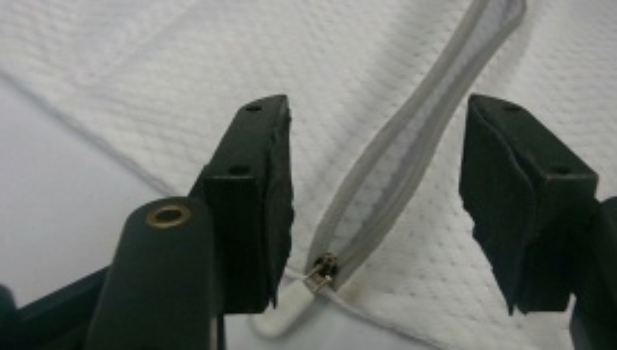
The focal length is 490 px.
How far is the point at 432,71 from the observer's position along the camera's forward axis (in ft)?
0.66

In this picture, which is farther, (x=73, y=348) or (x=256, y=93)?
(x=256, y=93)

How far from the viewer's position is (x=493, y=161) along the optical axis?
95 millimetres

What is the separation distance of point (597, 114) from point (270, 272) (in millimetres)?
183

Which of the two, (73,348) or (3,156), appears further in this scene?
(3,156)

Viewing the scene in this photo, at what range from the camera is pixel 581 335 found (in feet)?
0.25

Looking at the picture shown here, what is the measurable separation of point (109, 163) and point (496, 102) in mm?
128

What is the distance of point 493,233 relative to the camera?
9.5cm

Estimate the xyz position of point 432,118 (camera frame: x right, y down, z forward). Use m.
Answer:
(0.049, -0.022, 0.191)

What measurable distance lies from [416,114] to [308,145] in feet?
0.15

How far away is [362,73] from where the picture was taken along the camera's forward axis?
19.9cm

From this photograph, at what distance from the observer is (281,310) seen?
0.496 ft

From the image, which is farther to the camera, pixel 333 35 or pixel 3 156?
pixel 333 35

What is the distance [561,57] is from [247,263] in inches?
7.79

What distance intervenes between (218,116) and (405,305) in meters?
0.10

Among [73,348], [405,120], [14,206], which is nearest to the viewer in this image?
[73,348]

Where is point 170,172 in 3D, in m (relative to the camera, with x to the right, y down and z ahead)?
(-0.046, -0.001, 0.171)

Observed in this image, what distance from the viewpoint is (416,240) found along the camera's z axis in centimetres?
16.5

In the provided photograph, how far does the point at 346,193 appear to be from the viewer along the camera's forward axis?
172 millimetres

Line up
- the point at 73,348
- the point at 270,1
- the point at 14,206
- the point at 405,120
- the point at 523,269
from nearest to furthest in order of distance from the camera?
the point at 73,348 < the point at 523,269 < the point at 14,206 < the point at 405,120 < the point at 270,1

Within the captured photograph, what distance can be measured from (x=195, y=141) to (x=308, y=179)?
0.04m

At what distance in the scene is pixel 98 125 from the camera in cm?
17.9

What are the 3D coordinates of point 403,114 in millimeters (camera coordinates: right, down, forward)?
(38, -24, 190)
